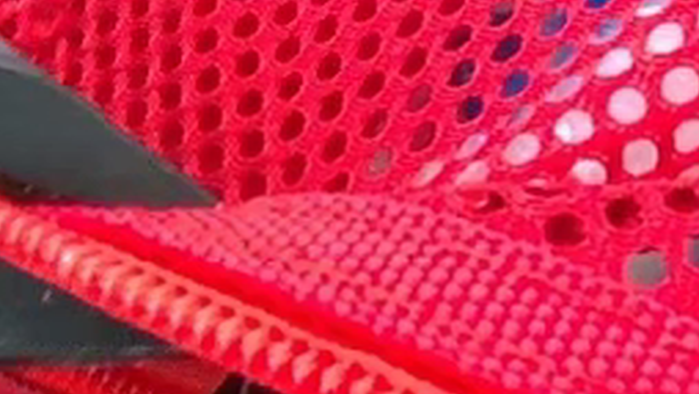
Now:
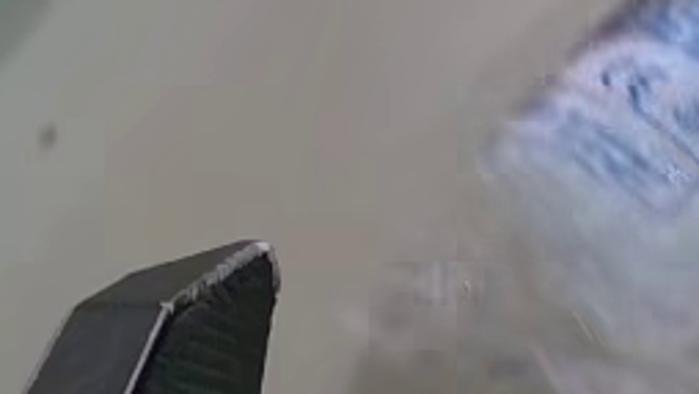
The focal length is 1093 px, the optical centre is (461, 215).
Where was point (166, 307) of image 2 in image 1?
on the gripper
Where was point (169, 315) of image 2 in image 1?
on the gripper
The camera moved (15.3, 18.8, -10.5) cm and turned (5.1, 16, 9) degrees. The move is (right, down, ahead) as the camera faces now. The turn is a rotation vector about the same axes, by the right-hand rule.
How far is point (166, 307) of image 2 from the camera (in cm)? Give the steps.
Same point in image 1: it moves with the camera, so can't triangulate
Estimated depth ≈ 7.7 cm
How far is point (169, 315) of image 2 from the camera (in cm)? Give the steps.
Same point in image 1: it moves with the camera, so can't triangulate
Estimated depth ≈ 7.7 cm
